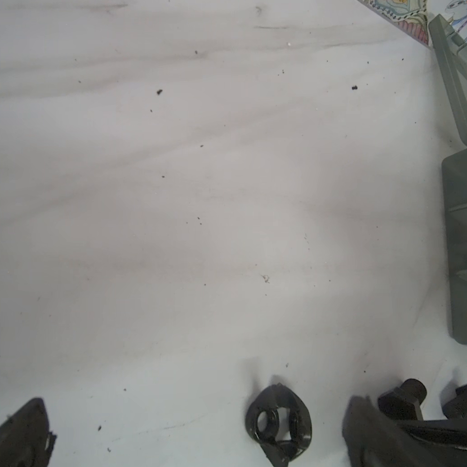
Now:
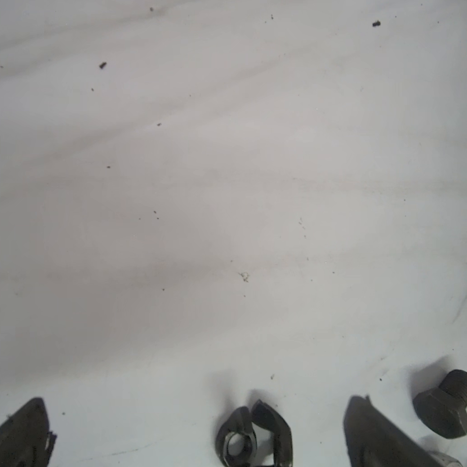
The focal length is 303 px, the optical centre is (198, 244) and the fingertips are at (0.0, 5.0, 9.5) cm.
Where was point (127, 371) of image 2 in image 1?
[176, 354]
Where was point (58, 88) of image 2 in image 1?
[124, 106]
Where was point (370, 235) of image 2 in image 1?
[354, 252]
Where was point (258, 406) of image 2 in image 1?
[280, 388]
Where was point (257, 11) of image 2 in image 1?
[272, 65]
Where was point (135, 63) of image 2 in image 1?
[185, 93]
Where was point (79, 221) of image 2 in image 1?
[138, 220]
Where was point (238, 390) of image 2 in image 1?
[262, 375]
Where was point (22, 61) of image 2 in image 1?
[95, 80]
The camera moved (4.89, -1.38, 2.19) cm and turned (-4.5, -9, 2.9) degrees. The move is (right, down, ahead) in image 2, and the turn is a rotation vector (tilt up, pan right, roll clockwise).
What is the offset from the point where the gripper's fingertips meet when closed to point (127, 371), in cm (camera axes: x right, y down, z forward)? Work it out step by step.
Match in image 1: (176, 354)
Lens distortion: small
Corrected for the turn = (176, 354) rotated by (4.5, 9, -2.9) degrees = (229, 328)
Disparity in x = 229 − 127 = 102 px
Pixels from centre = 229 − 198 = 31 px
Depth = (focal length × move right − pixels from centre × move ahead) / disparity = (303 × 4.89 − 31 × 2.19) / 102 = (1481.67 − 67.89) / 102 = 1413.78 / 102 = 13.9 cm
Right of the camera ≈ -3.2 cm
Down from the camera ≈ 5.4 cm
From the fingertips = (right, down, depth) − fingertips = (-3.2, 5.4, 13.9) − (0.0, 5.0, 9.5) = (-3.2, 0.4, 4.4) cm
Would closing now pinch that exact spot? no
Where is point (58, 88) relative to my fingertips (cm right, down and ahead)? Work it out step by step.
Match in image 1: (124, 106)
Lens distortion: small
Corrected for the turn = (124, 106) rotated by (4.5, 9, -2.9) degrees = (164, 83)
Disparity in x = 164 − 58 = 106 px
Pixels from centre = 164 − 198 = -34 px
Depth = (focal length × move right − pixels from centre × move ahead) / disparity = (303 × 4.89 − (-34) × 2.19) / 106 = (1481.67 − (-74.46)) / 106 = 1556.13 / 106 = 14.7 cm
Right of the camera ≈ -6.8 cm
Down from the camera ≈ -7.1 cm
From the fingertips = (right, down, depth) − fingertips = (-6.8, -7.1, 14.7) − (0.0, 5.0, 9.5) = (-6.8, -12.1, 5.2) cm
Would closing now pinch that exact spot? no
